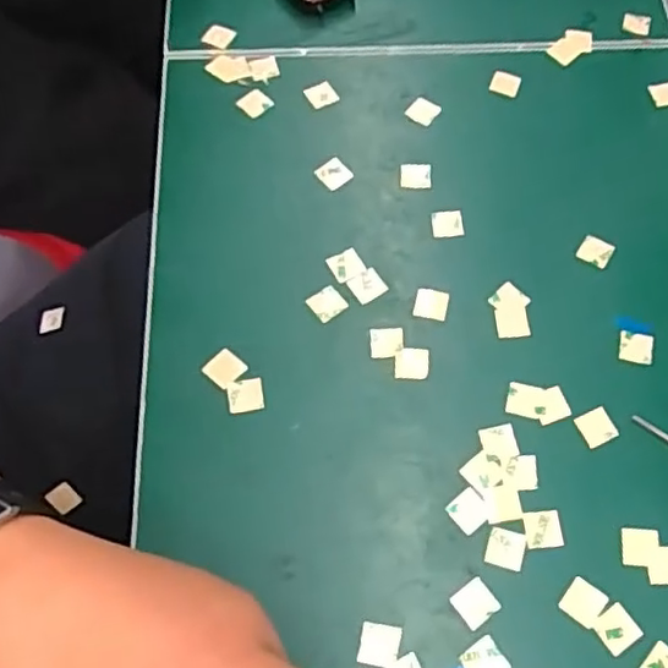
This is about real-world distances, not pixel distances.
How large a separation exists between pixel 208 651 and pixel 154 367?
0.526 feet

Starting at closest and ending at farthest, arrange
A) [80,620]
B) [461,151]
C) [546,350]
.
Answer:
1. [80,620]
2. [546,350]
3. [461,151]

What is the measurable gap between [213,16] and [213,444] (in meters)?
0.262

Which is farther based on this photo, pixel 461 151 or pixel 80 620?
pixel 461 151

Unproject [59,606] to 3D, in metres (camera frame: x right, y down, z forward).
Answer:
(-0.080, 0.080, 0.228)

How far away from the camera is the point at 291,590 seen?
31.0cm

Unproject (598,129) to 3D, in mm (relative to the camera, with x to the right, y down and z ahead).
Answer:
(150, -116, 419)

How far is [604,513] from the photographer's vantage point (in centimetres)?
31.6

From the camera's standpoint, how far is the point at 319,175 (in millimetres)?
404

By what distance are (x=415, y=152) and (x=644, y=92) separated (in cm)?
14.2

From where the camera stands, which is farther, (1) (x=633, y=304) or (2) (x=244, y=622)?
(1) (x=633, y=304)

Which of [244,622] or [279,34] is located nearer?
[244,622]

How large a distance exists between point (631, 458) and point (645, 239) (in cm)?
12.0

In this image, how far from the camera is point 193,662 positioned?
22.3 cm

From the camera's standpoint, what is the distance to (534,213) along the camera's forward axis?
1.274ft

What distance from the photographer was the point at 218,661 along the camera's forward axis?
0.226 m

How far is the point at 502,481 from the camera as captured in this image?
1.064ft

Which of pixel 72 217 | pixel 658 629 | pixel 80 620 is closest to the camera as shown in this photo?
pixel 80 620

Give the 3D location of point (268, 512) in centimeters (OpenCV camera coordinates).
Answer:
(-2.7, 7.6, 32.6)

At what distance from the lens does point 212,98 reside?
1.422ft

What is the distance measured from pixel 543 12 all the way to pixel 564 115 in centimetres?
7.2

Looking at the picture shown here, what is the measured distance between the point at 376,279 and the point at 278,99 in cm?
13.0

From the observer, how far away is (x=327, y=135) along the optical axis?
0.416 m
